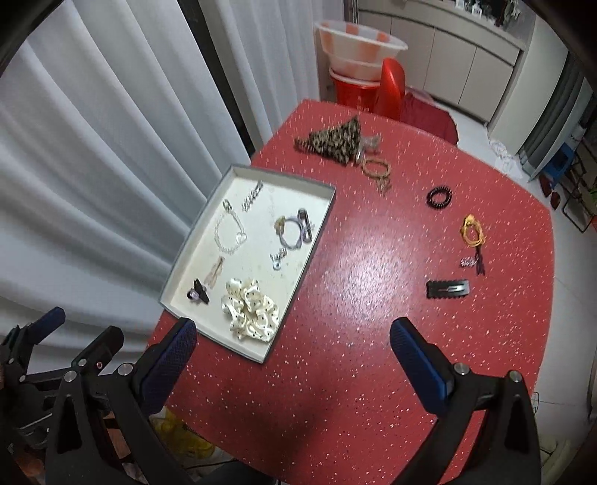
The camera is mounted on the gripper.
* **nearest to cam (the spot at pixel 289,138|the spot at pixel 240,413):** spot at pixel 240,413
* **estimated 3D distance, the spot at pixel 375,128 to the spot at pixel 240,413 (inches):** 24
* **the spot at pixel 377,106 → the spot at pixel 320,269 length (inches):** 30
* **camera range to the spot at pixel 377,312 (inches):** 13
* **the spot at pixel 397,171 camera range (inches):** 16
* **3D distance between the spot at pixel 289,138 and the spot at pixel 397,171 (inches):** 10
